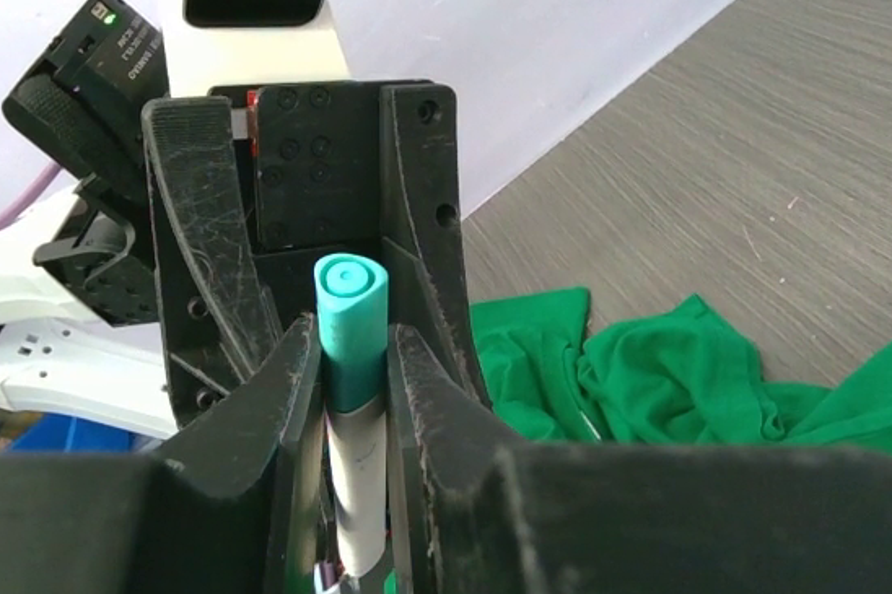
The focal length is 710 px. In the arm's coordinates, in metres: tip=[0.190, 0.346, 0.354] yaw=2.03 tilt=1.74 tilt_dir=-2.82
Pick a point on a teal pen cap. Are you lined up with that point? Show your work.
Teal pen cap: at (349, 275)
Going straight down, the gripper lands: below the image
Offset right in the image ~ 0.020 m
Offset up in the image ~ -0.019 m, after correcting for the viewing angle (in raw pixels, the point is above the landing spot)
Image right, in the arm's axes = (cos(yaw), sin(yaw)) = (cos(2.03), sin(2.03)) = (-0.443, 0.896)
Image up, in the arm's axes = (-sin(yaw), cos(yaw)) = (-0.896, -0.443)
Move = offset right * image right + offset up * image up = 0.020 * (-0.443, 0.896) + (-0.019) * (-0.896, -0.443) = (0.008, 0.026) m
Target = tip + move = (0.190, 0.346) + (0.008, 0.026) = (0.198, 0.372) m
Distance to move = sqrt(0.008**2 + 0.026**2) = 0.027 m
Lined up (within 0.02 m)? 0.027 >= 0.02, so no
